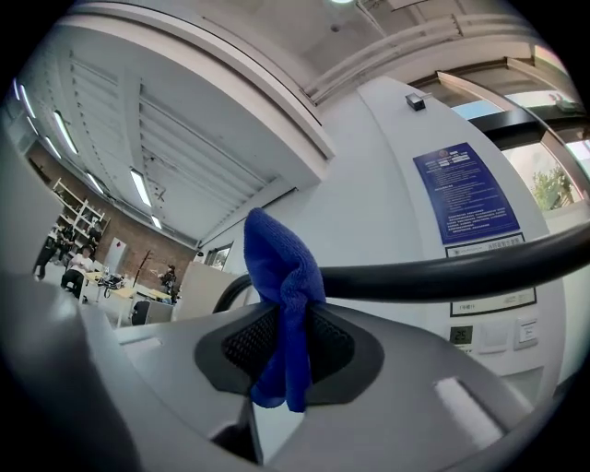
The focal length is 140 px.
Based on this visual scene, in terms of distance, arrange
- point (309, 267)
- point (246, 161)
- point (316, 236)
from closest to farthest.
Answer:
1. point (309, 267)
2. point (316, 236)
3. point (246, 161)

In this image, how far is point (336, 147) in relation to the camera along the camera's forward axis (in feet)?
3.505

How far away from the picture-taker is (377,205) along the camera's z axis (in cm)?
57.6

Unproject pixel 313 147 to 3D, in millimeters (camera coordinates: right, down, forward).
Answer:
(153, -707, 1015)

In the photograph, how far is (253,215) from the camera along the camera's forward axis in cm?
10.2

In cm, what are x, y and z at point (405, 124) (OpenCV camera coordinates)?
(68.7, -68.3, 59.5)

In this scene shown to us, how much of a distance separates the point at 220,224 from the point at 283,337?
322.0cm

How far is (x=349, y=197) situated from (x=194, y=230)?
438.6 centimetres

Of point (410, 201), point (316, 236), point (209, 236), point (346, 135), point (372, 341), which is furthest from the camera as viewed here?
point (209, 236)

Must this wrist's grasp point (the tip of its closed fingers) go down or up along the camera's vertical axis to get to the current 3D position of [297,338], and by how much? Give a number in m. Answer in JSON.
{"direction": "down", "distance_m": 0.024}

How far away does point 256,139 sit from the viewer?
0.801 metres

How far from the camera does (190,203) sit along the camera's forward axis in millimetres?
2246

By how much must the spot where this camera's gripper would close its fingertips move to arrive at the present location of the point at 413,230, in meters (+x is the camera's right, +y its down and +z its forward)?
(0.432, -0.065, 0.305)

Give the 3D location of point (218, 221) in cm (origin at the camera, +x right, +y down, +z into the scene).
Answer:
(-164.0, -27.2, 278.2)

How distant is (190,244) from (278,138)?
5.390m

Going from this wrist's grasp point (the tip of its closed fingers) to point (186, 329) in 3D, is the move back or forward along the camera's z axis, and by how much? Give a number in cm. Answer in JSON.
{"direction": "back", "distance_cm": 5.7}

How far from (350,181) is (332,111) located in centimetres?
177.9

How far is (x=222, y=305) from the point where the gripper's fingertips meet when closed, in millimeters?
167

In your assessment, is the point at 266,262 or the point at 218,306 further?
the point at 218,306

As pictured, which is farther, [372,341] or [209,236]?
[209,236]

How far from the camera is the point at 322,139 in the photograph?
0.952 m

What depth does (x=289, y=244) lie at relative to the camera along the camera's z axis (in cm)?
9.4

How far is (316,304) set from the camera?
0.091 meters

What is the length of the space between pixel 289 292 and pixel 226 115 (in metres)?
1.098

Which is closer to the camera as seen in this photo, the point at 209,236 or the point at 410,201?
the point at 410,201

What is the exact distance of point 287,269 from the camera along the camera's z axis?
0.309 feet

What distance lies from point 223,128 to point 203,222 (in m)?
2.685
